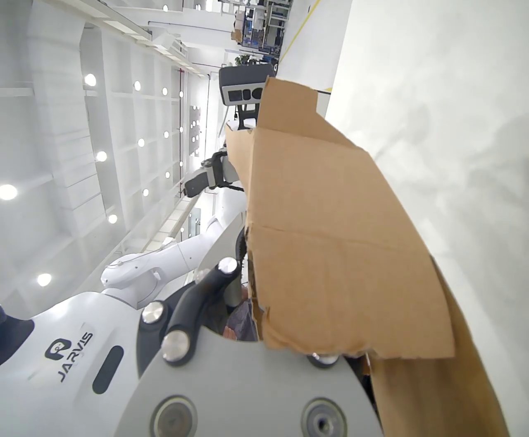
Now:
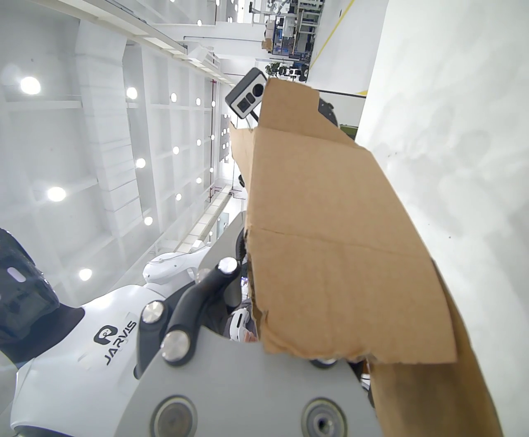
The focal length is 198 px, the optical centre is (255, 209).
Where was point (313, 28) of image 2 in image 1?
[282, 22]
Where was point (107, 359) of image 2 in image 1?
[61, 375]
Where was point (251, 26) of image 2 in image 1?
[220, 15]
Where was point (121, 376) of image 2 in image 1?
[78, 393]
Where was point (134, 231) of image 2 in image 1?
[97, 230]
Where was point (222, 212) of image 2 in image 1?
[194, 207]
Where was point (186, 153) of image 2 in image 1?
[153, 146]
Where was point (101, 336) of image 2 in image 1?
[52, 351]
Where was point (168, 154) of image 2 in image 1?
[133, 146]
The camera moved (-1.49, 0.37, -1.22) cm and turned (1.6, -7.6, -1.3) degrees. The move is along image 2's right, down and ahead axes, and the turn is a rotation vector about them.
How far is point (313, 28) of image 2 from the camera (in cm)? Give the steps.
Match in image 1: (282, 22)
Lens distortion: too large to triangulate
Depth by eye ≈ 444.7 cm
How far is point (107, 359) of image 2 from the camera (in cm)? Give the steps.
Match in image 1: (61, 375)
Lens distortion: too large to triangulate
Depth by eye ≈ 28.1 cm
